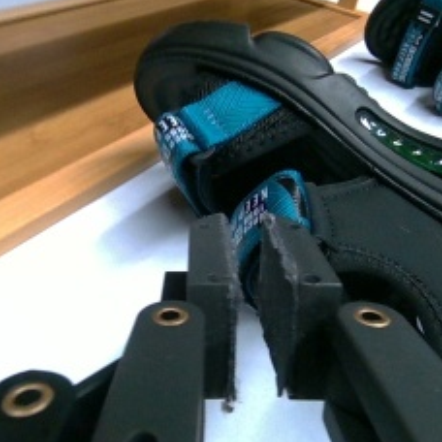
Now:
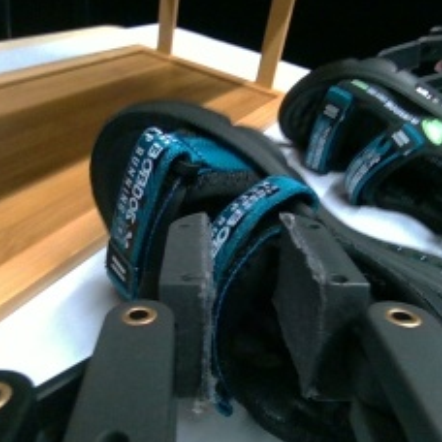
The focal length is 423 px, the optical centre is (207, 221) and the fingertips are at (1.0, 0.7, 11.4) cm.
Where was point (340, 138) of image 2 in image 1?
[432, 46]
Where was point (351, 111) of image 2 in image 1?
out of view
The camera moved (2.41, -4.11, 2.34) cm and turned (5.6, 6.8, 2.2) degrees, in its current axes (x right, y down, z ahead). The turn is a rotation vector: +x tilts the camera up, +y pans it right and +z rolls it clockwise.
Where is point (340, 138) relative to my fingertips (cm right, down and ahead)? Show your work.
Match in image 1: (432, 46)
Lens distortion: small
Corrected for the turn = (432, 46) rotated by (-5.6, -6.8, -2.2) degrees = (359, 93)
Disparity in y = 93 - 138 = -45 px
Pixels from centre = 93 - 221 = -128 px
Depth = (focal length × move down - pixels from centre × move ahead) / disparity = (423 × (-4.11) - (-128) × 2.34) / (-45) = (-1738.53 - (-299.52)) / (-45) = -1439.01 / (-45) = 32.0 cm
Right of the camera = (x - centre x) × depth / focal length = (340 - 207) × 32.0 / 423 = 10.1 cm
Down from the camera = (y - centre y) × depth / focal length = (138 - 221) × 32.0 / 423 = -6.3 cm
Offset = (right, down, depth) - fingertips = (10.1, -6.3, 32.0) - (1.0, 0.7, 11.4) = (9.1, -7.0, 20.6) cm
Would closing now pinch that exact spot? no
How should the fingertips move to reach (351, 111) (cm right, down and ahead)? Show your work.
Match in image 1: out of view, so can't triangulate
Depth ≈ 30.1 cm
Right of the camera = (x - centre x) × depth / focal length = (351 - 207) × 30.1 / 423 = 10.2 cm
Down from the camera = (y - centre y) × depth / focal length = (111 - 221) × 30.1 / 423 = -7.8 cm
Offset = (right, down, depth) - fingertips = (10.2, -7.8, 30.1) - (1.0, 0.7, 11.4) = (9.2, -8.5, 18.7) cm
Would closing now pinch that exact spot? no
